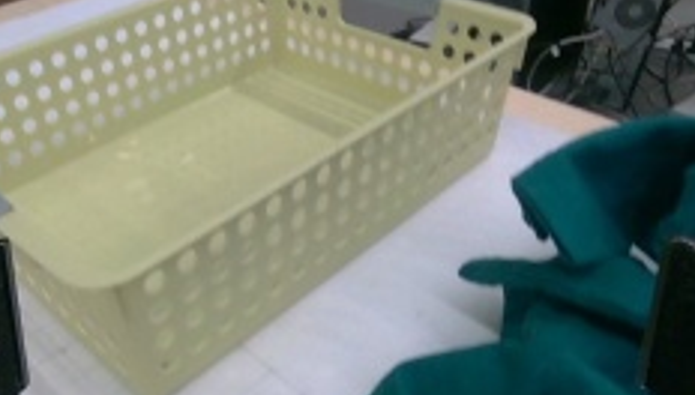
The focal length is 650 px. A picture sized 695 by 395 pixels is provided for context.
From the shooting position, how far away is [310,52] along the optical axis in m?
0.49

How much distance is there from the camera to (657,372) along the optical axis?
9.4 centimetres

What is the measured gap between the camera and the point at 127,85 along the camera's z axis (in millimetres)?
412

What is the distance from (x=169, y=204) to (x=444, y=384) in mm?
203

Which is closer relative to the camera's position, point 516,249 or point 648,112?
point 516,249

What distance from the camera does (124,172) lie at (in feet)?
1.29

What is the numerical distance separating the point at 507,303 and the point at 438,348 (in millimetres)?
36

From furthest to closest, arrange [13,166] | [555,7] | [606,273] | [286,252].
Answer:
[555,7] > [13,166] > [286,252] > [606,273]

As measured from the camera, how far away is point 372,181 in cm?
31.3

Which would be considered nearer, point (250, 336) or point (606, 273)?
point (606, 273)

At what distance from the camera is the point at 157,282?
22.3cm

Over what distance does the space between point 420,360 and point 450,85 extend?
0.465 feet

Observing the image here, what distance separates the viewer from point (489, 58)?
1.136 feet

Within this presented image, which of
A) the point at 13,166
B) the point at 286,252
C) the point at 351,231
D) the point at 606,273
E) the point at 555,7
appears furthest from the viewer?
the point at 555,7

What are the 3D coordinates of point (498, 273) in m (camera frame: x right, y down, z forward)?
(0.060, 0.031, 0.270)

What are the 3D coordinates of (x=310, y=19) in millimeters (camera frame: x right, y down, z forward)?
(-28, -128, 476)

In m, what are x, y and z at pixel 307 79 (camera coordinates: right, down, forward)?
(-0.032, -0.088, 0.495)

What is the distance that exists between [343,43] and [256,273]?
0.24m

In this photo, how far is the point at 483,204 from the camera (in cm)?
37.9

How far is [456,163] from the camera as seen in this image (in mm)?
381

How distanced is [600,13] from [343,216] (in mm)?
1550

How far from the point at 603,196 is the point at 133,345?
0.19 meters

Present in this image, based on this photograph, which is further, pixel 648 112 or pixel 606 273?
pixel 648 112
